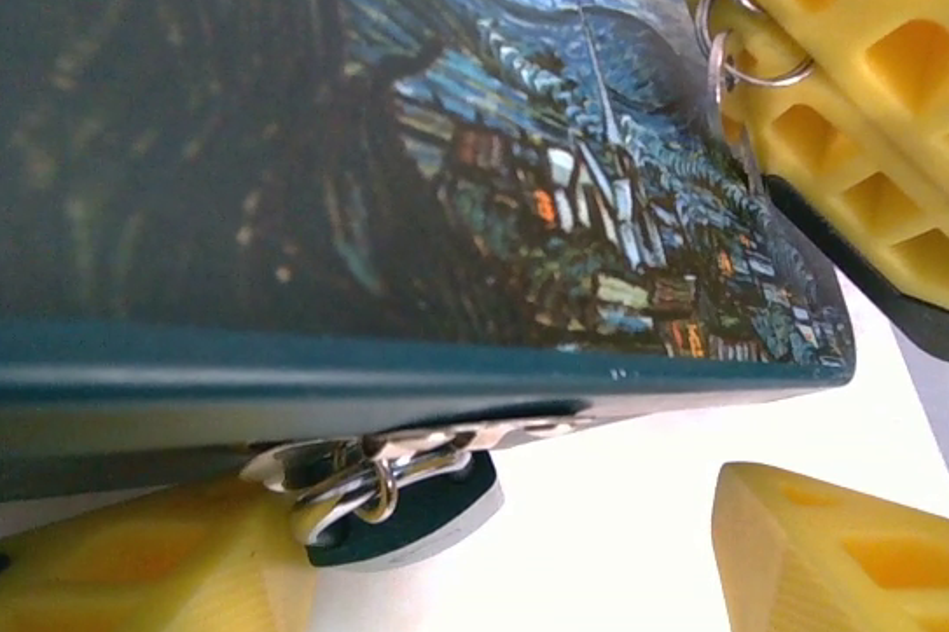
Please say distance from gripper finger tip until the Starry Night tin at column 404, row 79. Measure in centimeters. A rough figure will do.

Around 6cm.

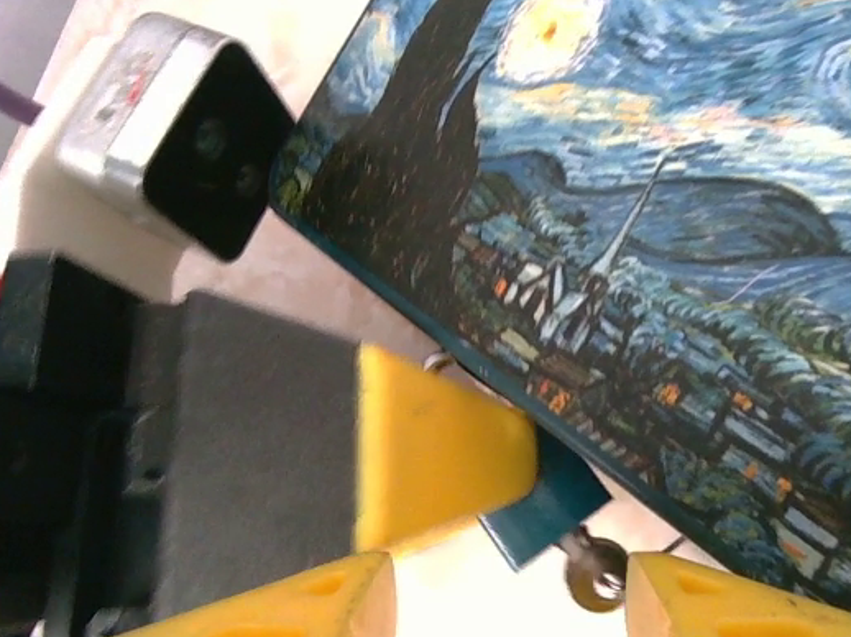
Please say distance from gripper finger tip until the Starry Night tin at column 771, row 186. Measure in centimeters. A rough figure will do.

Around 7cm.

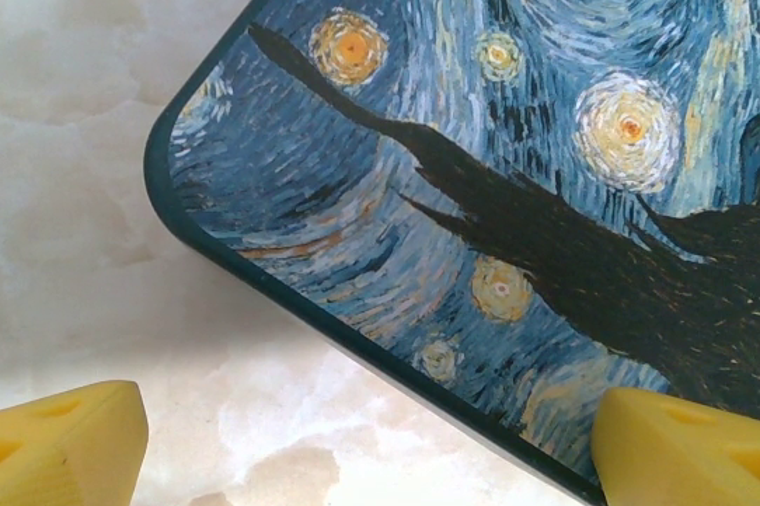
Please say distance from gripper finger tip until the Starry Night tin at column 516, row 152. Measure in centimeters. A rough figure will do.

Around 5cm.

